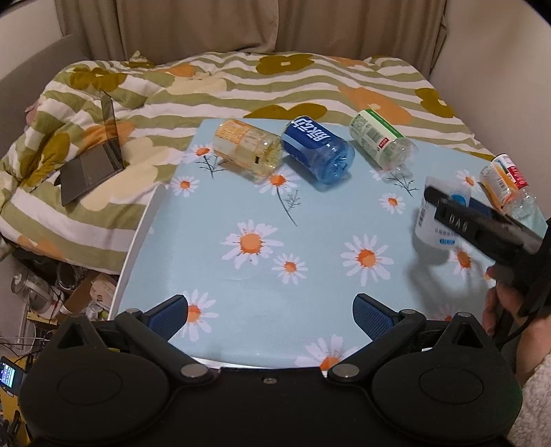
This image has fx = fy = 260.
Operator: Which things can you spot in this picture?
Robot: Cans, a white object in a gripper, a flowered table covering, a bed with patterned bedding, a laptop, a hand
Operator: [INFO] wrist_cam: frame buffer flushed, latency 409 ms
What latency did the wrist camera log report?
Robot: The log reported a latency of 409 ms.
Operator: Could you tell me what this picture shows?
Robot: A gripper holds a white object above a light blue, daisy-printed table with several cans lying on it, beside a bed with patterned bedding.
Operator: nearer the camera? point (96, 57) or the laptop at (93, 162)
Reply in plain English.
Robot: Pretty sure it's the laptop at (93, 162).
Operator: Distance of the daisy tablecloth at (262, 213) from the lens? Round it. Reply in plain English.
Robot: About 31 cm from the camera.
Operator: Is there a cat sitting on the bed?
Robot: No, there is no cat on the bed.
